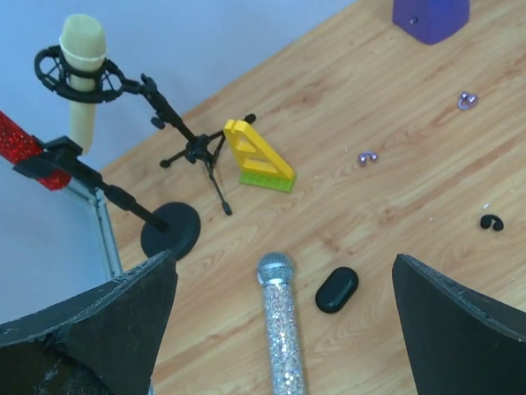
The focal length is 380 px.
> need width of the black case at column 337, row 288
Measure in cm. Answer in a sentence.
Edge to edge, the black case at column 337, row 288 spans 3.8 cm.
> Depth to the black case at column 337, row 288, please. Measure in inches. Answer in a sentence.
The black case at column 337, row 288 appears at a camera distance of 19.2 in.
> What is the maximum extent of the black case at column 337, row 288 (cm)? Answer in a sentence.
Judging from the image, the black case at column 337, row 288 is about 6.7 cm long.
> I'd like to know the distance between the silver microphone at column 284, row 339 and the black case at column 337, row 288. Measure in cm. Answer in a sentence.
The distance of the silver microphone at column 284, row 339 from the black case at column 337, row 288 is about 9.2 cm.
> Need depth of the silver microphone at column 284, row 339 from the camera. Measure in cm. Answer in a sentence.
The estimated depth of the silver microphone at column 284, row 339 from the camera is 46.9 cm.
